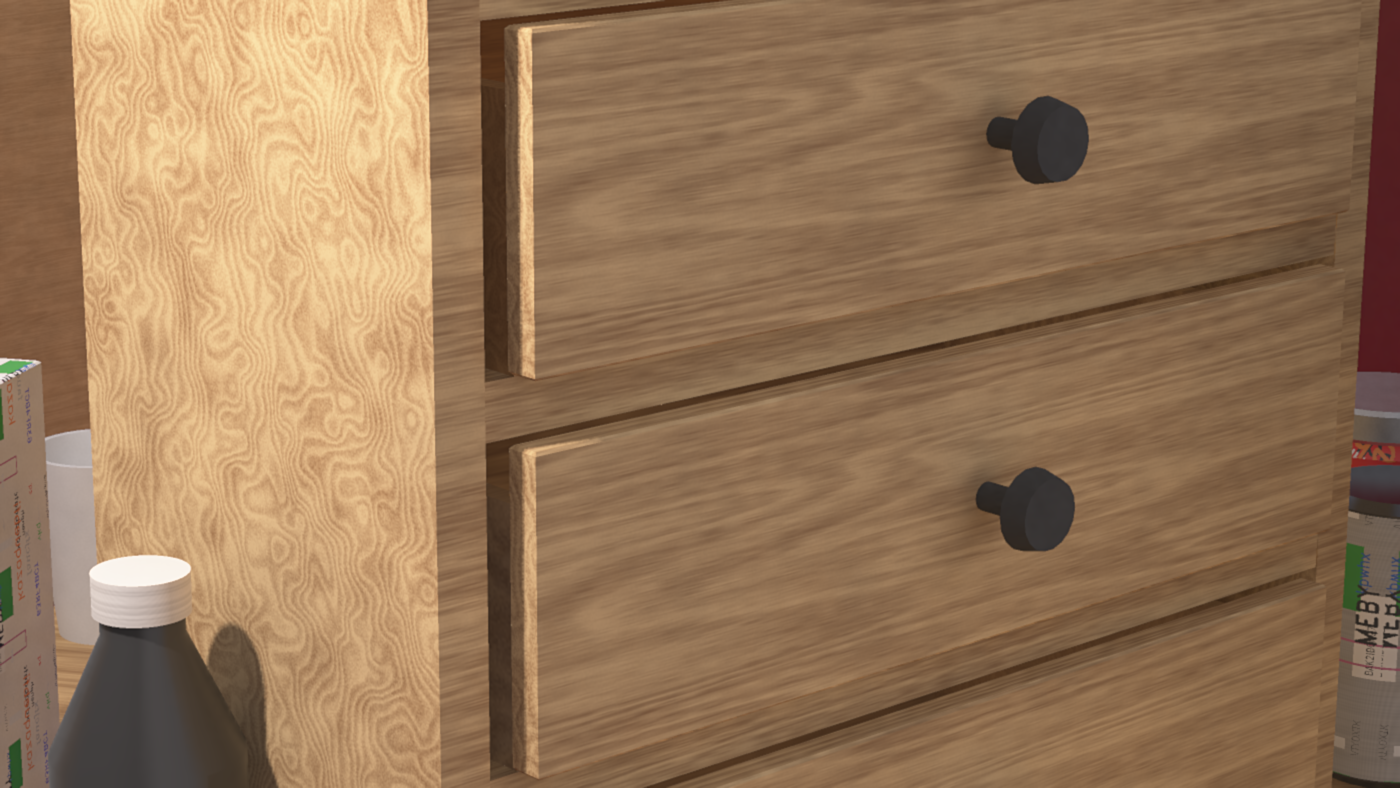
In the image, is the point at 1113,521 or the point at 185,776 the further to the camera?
the point at 1113,521

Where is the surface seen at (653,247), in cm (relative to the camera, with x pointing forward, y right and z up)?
(87.6, -1.3, 4.2)

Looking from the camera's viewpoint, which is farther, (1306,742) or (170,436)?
(1306,742)

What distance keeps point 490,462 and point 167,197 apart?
20.5cm

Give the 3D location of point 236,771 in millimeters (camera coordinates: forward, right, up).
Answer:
(923, -140, -114)

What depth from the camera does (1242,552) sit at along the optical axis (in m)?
1.095

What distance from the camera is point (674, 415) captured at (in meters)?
0.902

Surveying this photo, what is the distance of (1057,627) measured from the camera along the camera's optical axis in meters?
1.052

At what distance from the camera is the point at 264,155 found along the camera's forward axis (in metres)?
0.892

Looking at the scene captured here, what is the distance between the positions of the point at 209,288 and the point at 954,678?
0.927ft

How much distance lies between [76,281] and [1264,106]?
3734 millimetres

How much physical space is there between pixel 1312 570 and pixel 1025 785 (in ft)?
0.580

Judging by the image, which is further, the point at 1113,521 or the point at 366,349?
the point at 1113,521

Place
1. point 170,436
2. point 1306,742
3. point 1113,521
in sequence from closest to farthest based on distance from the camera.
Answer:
point 170,436
point 1113,521
point 1306,742

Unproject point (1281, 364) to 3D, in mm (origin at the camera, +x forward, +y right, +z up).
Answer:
(1089, 208, 11)

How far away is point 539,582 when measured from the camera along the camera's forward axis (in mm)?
872

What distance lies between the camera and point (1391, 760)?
4.079ft

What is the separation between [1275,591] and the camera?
112.6cm

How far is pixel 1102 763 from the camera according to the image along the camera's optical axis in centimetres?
106.4

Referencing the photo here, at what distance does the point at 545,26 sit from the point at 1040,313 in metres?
0.247

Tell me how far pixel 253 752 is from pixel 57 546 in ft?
1.569

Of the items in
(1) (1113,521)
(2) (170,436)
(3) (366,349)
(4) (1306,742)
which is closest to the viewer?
(3) (366,349)

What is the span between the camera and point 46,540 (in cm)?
110.7
